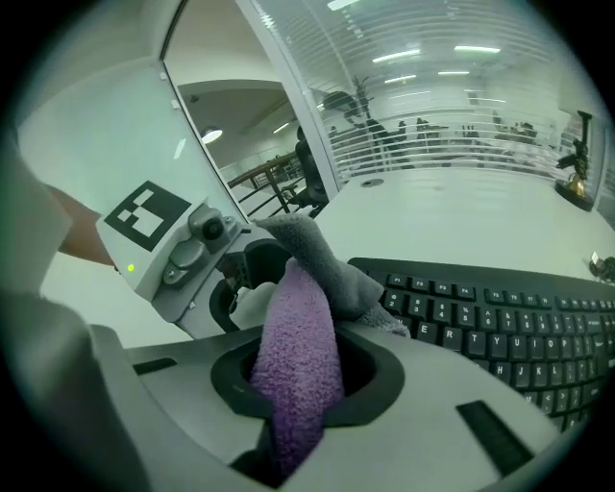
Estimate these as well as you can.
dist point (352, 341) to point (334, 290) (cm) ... 3.4
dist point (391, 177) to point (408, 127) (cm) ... 17.0
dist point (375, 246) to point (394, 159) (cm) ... 38.4
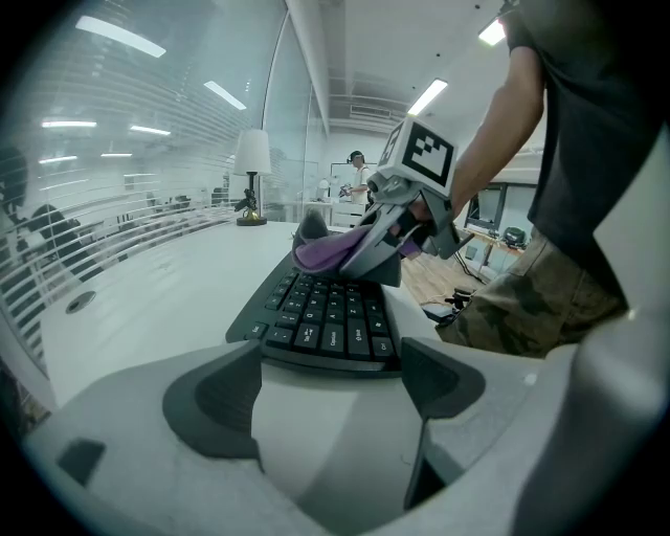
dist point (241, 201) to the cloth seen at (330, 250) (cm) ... 61.9
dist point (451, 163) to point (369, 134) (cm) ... 448.1
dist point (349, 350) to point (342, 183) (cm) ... 397.4
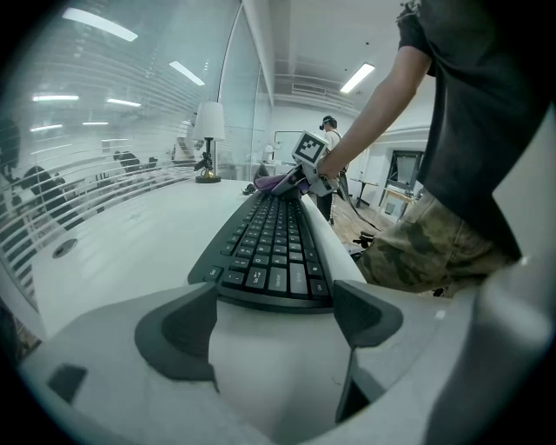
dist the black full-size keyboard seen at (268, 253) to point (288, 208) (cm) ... 17.1
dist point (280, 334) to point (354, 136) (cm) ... 36.3
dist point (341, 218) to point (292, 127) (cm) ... 296.1
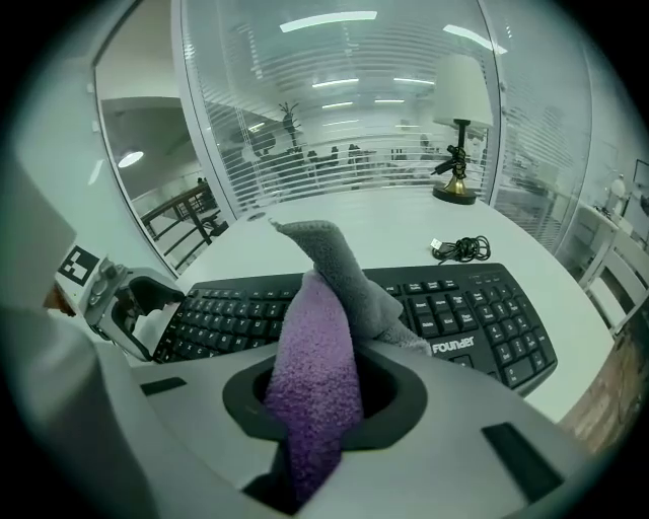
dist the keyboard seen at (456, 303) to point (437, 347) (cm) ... 4.7
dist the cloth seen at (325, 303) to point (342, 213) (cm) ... 30.9
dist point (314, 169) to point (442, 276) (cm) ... 49.6
